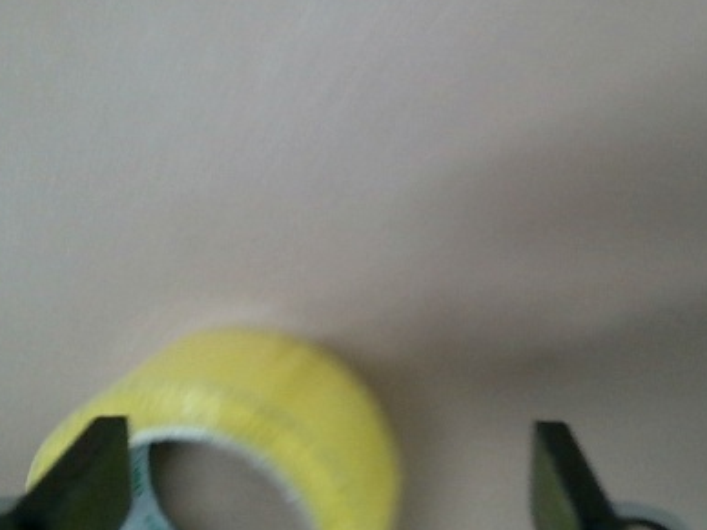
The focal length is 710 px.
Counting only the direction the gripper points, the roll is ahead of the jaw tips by 0.046 meters.
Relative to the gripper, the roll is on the left.
